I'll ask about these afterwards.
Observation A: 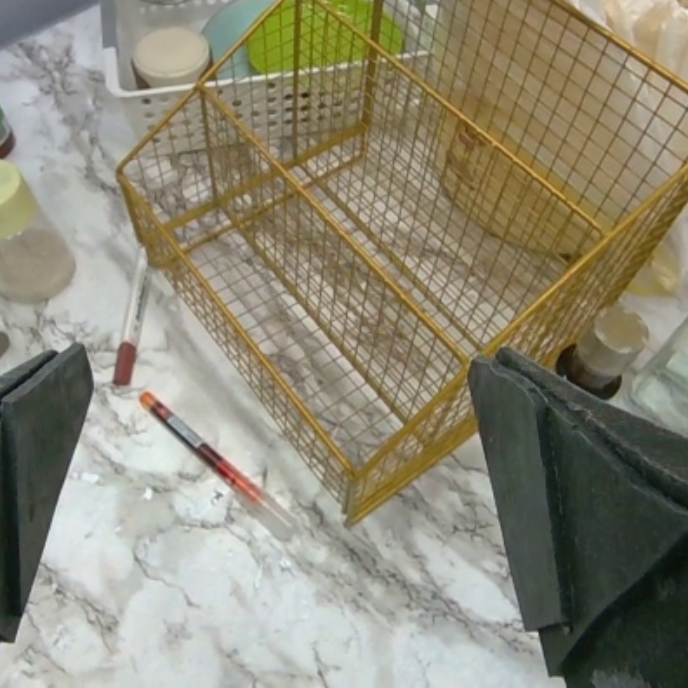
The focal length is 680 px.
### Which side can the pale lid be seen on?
left

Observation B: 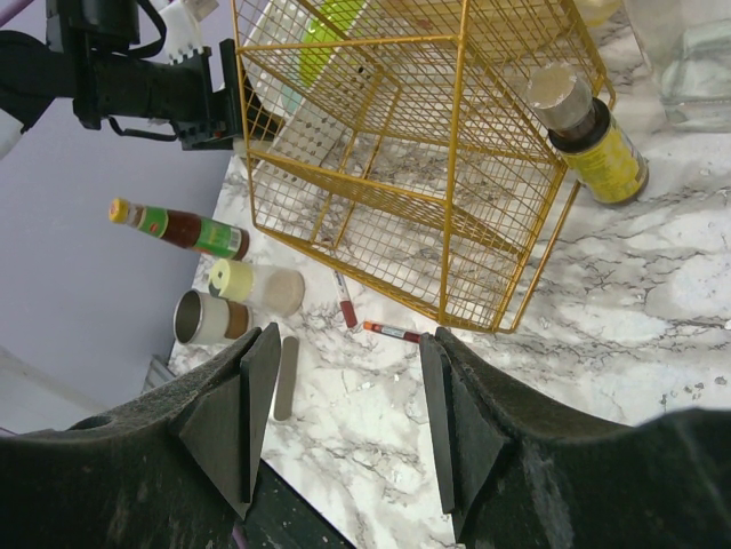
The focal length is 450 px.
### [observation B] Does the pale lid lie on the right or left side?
right

